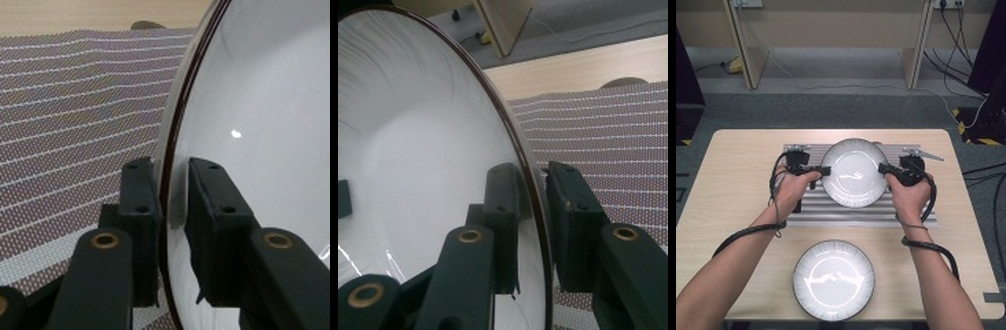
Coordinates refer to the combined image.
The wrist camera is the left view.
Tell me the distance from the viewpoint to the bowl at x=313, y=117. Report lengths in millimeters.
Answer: 160 mm
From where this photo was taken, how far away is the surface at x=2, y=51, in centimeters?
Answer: 22.7 cm
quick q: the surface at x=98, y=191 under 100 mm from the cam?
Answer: no
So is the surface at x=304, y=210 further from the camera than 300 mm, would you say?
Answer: no
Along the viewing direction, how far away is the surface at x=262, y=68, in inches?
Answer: 5.0 in
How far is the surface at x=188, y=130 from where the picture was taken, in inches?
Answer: 4.3 in
